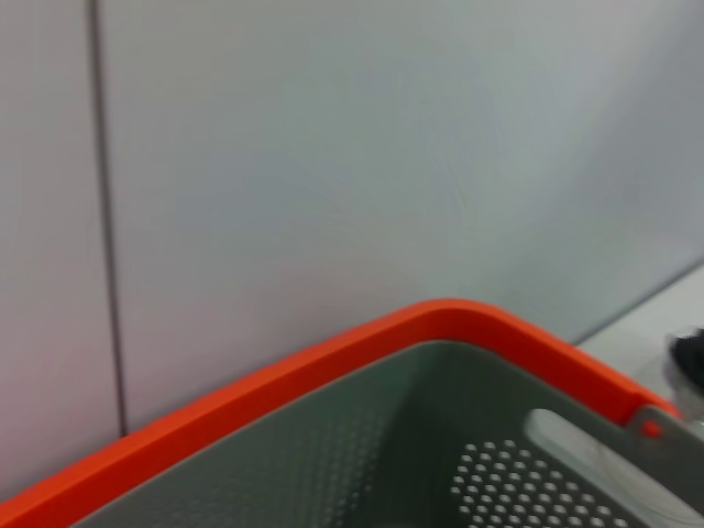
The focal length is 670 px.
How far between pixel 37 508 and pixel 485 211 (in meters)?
0.299

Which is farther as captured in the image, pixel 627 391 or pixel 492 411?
pixel 492 411

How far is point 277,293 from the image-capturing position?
341mm

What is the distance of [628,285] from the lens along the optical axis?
2.249ft

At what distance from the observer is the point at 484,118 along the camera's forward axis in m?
0.375

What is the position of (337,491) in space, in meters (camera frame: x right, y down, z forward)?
(-0.004, 0.133, 0.402)

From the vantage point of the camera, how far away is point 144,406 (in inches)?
12.69

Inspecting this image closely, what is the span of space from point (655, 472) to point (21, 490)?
29.7cm

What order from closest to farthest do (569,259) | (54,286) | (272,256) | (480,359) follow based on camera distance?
(54,286)
(272,256)
(480,359)
(569,259)

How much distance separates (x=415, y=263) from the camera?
409 mm

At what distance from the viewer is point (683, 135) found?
0.573 metres

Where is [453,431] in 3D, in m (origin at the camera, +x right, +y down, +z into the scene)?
(0.066, 0.100, 0.409)

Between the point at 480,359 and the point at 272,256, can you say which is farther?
the point at 480,359

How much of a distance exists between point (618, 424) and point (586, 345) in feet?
1.103

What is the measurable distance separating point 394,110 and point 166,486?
20.1 cm

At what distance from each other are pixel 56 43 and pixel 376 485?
322 mm

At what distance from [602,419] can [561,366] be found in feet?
0.106

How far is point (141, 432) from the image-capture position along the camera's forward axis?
0.277 m

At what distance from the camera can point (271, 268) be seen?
0.328m

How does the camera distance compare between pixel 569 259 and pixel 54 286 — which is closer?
pixel 54 286

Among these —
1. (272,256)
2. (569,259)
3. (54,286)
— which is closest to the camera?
(54,286)

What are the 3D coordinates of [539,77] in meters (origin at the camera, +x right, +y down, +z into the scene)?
(0.112, -0.109, 0.387)

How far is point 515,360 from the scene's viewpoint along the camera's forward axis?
367mm
